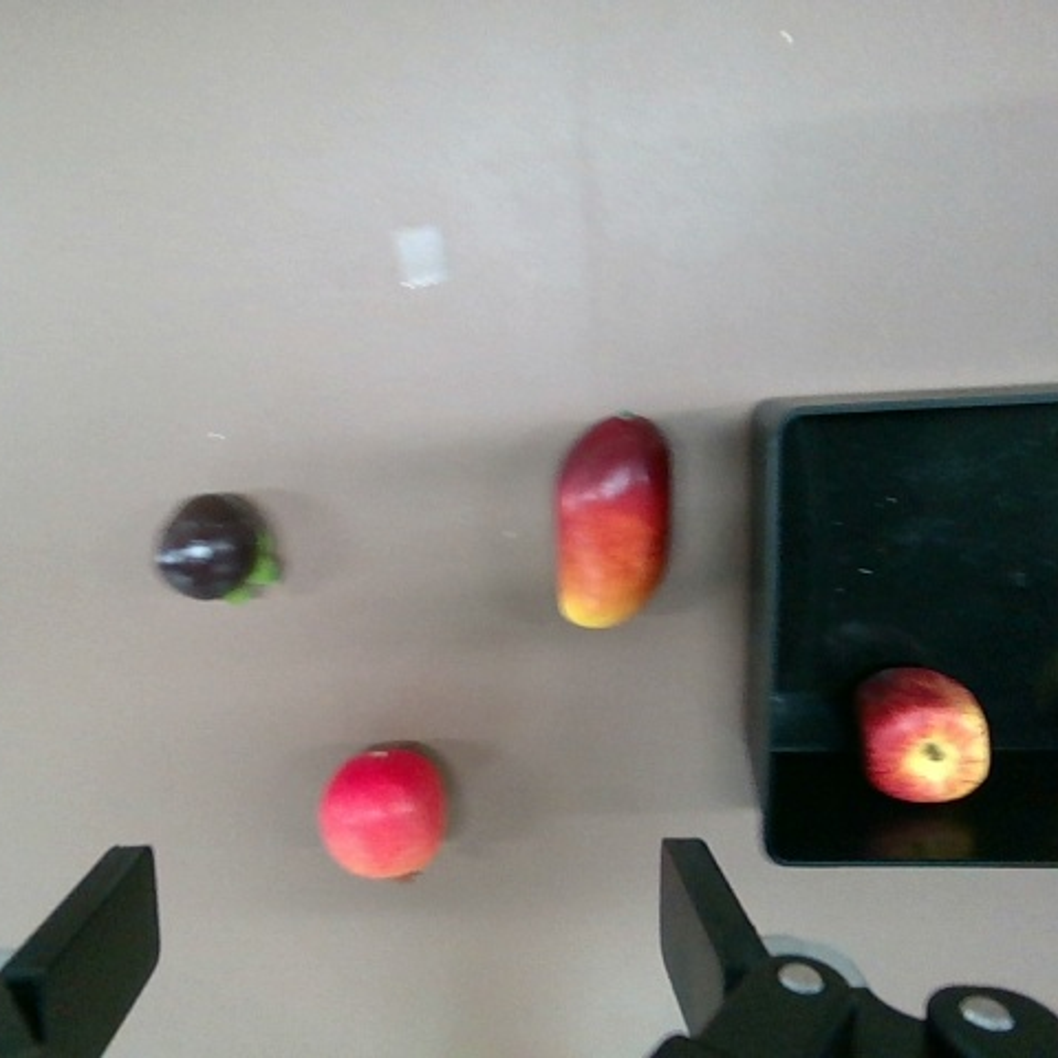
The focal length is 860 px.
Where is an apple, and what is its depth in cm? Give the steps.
Pixel: (924, 726)
Edges: (916, 669), (933, 800)
Apparent size = √((933 − 916)² + (800 − 669)²) = 132 px
True size ≈ 7.1 cm
Depth = focal length × true size / apparent size = 860 × 7.1 / 132 = 46.3 cm
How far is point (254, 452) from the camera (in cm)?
51.6
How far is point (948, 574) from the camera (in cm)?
49.1
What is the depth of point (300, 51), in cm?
45.1
